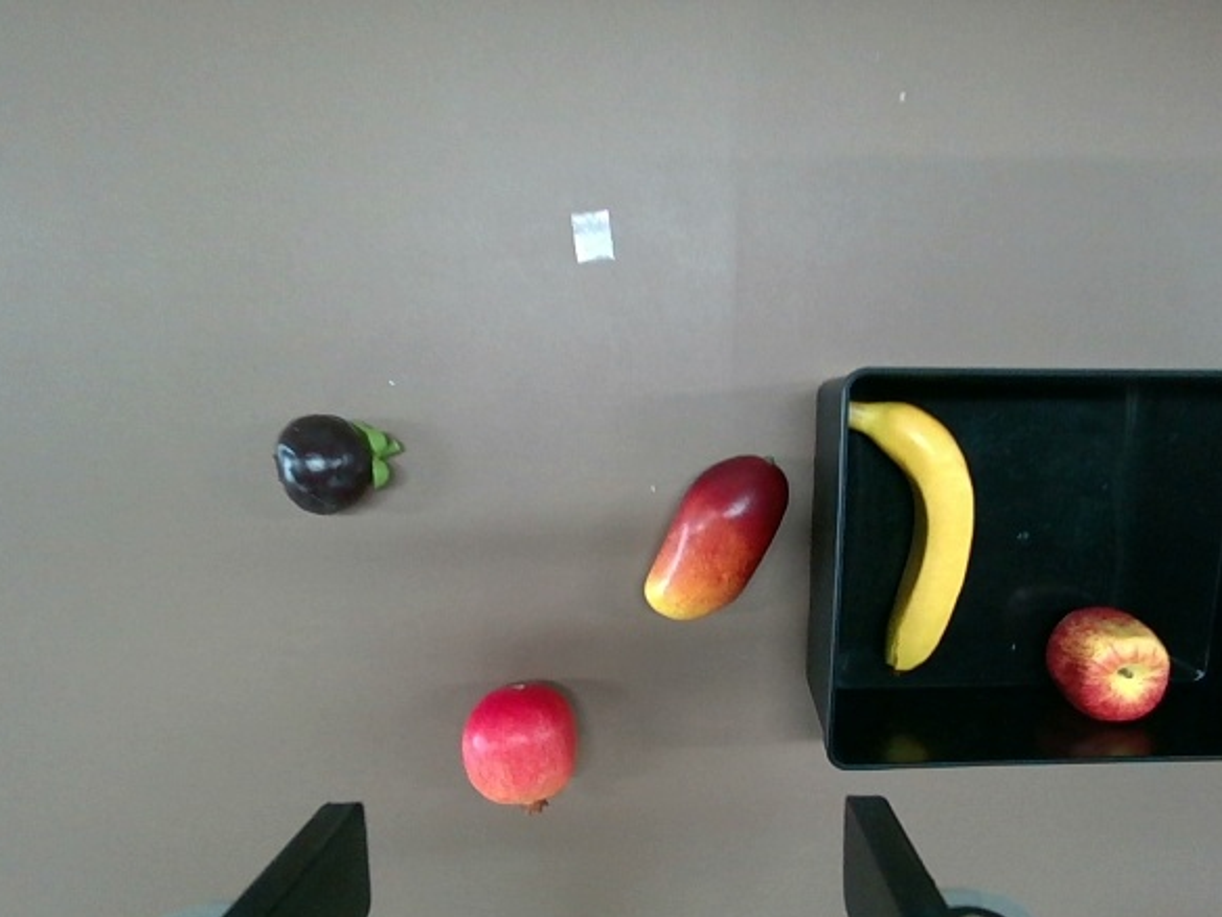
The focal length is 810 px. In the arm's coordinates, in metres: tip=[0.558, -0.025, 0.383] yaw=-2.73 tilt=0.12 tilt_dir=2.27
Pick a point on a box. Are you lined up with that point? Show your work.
Box: at (829, 629)
Going straight down, the gripper lands at: (626, 485)
Gap right in the picture ≈ 0.120 m
Gap up in the picture ≈ -0.073 m
Picture right, in the arm's axes = (cos(yaw), sin(yaw)) = (cos(-2.73), sin(-2.73)) = (-0.916, -0.400)
Picture up, in the arm's axes = (-sin(yaw), cos(yaw)) = (0.400, -0.916)
Move = gap right * picture right + gap up * picture up = 0.120 * (-0.916, -0.400) + (-0.073) * (0.400, -0.916) = (-0.139, 0.019) m
Goal = tip + move = (0.558, -0.025) + (-0.139, 0.019) = (0.419, -0.006) m
Distance to move = sqrt((-0.139)^2 + 0.019^2) = 0.140 m
Lined up (within 0.02 m)? 0.140 >= 0.02, so no
